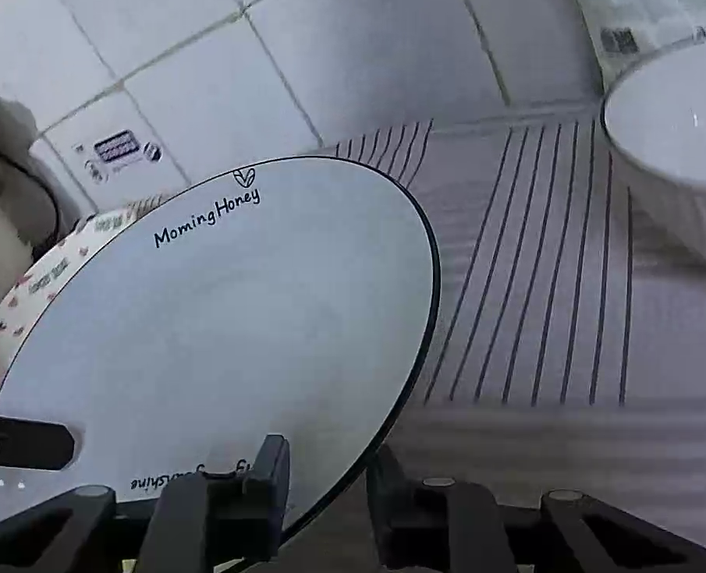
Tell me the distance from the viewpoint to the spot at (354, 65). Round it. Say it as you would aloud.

thirty-nine centimetres

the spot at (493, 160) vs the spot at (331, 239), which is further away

the spot at (493, 160)

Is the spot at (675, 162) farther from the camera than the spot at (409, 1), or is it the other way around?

the spot at (409, 1)

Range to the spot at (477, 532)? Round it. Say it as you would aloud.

eight centimetres

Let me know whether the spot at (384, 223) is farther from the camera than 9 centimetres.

yes

